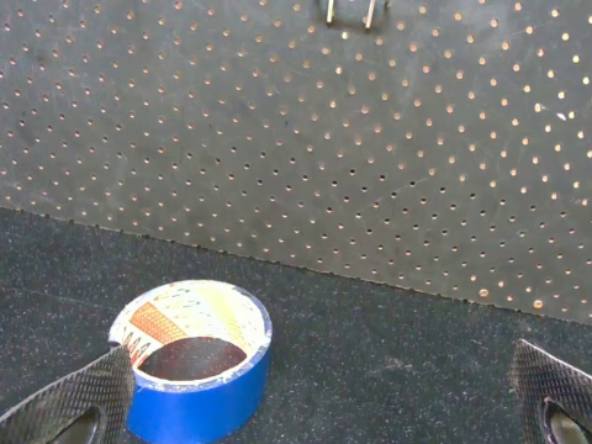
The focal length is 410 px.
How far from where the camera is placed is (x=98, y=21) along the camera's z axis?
1.068 ft

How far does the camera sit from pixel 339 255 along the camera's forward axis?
0.373 meters

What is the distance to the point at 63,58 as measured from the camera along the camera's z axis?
13.49 inches

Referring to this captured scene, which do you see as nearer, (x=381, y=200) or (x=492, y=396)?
(x=492, y=396)

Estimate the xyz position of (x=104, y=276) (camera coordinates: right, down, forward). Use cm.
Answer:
(-15.9, 4.6, 34.7)

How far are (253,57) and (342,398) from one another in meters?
0.259

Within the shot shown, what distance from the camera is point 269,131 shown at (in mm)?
336

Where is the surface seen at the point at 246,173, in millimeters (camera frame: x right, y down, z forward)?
(-43, -42, 355)

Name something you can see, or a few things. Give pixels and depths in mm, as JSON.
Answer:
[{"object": "blue tape roll", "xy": [193, 352], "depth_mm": 289}]

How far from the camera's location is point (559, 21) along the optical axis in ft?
0.880

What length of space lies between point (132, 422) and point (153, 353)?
2.39 inches

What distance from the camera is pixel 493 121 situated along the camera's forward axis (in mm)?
302

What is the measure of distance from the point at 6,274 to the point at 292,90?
0.889 ft

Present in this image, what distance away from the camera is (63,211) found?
40.6 centimetres

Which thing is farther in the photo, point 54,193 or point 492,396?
point 54,193

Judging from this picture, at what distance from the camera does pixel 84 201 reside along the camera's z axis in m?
0.397

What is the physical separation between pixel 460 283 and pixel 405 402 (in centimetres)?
13.9

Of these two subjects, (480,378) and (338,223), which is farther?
(338,223)
